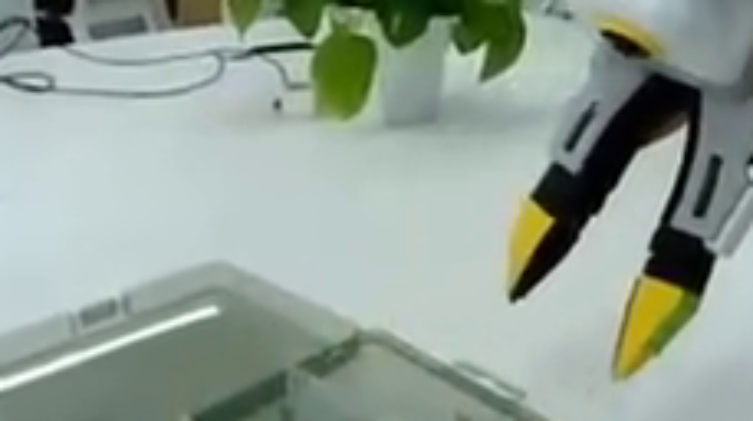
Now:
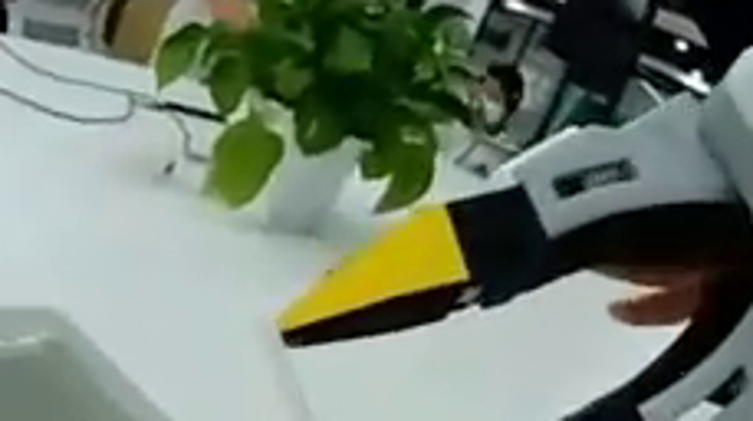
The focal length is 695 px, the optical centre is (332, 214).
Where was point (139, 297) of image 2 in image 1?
[290, 227]
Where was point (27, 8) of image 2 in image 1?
[86, 14]
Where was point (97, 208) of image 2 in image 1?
[223, 163]
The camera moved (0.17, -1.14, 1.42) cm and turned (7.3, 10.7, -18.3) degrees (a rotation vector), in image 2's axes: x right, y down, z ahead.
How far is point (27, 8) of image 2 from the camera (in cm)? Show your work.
In image 1: (86, 14)
Lens distortion: too large to triangulate
Depth by eye: about 268.1 cm
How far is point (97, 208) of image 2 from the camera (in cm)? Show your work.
In image 1: (223, 163)
Lens distortion: too large to triangulate
Depth by eye: about 59.1 cm
